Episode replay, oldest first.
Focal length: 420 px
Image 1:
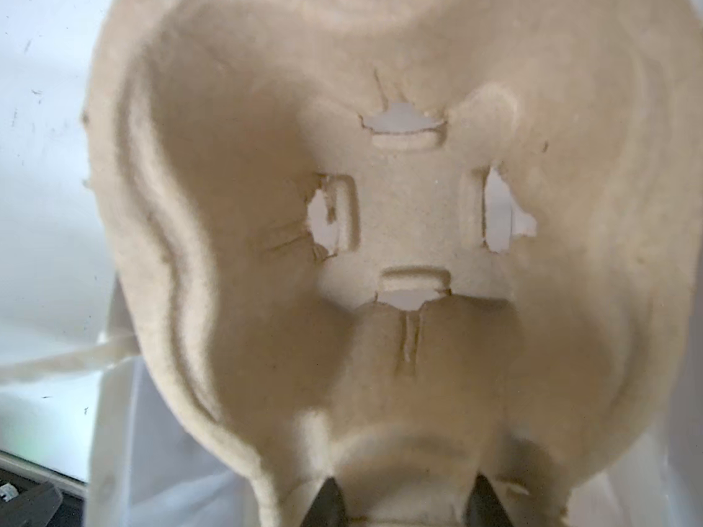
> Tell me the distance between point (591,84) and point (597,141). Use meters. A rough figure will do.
Approximately 0.01m.
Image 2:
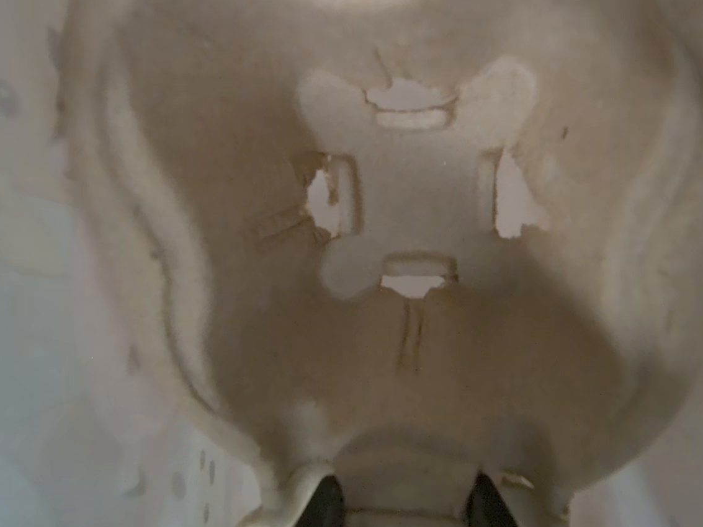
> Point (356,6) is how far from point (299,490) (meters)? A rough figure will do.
Approximately 0.10m.
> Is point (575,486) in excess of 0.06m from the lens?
Yes.
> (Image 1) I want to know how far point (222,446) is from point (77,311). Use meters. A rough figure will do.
Approximately 0.39m.
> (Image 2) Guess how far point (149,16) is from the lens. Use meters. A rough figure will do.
Approximately 0.07m.
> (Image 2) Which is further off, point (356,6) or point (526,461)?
Point (526,461).
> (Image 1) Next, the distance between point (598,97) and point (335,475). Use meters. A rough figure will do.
Approximately 0.09m.
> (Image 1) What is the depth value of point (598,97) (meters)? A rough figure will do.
Approximately 0.07m.
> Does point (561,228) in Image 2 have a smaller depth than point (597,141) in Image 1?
No.
